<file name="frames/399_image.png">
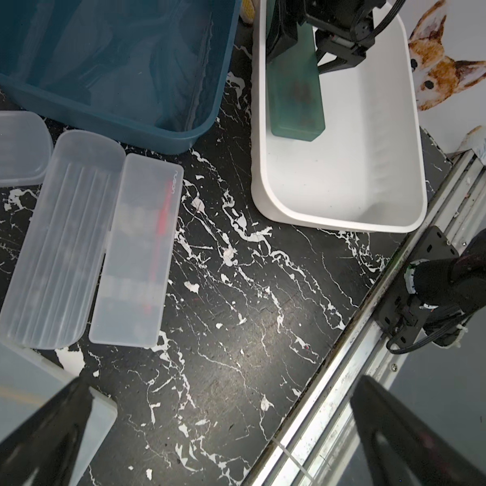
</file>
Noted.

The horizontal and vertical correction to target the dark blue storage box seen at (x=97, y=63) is 0.159 m left and 0.116 m up.
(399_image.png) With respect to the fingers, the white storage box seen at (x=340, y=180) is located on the right.
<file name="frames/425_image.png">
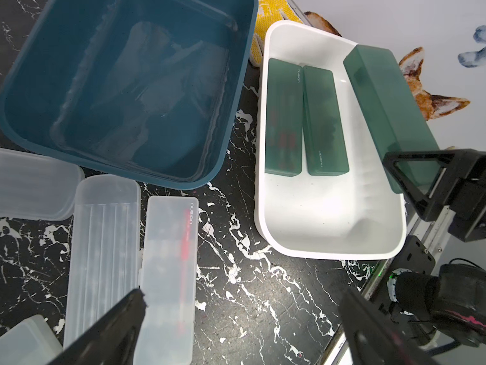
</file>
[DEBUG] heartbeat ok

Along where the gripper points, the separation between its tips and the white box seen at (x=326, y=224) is 0.235 m.
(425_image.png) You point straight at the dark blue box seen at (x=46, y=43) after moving 0.240 m left and 0.109 m up.
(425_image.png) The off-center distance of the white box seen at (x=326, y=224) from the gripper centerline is 0.141 m right.
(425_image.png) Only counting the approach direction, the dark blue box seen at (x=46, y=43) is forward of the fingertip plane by 0.236 m.
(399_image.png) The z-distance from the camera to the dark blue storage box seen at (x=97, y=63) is 0.339 m.
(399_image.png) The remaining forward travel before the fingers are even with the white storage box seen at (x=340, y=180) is 0.344 m.
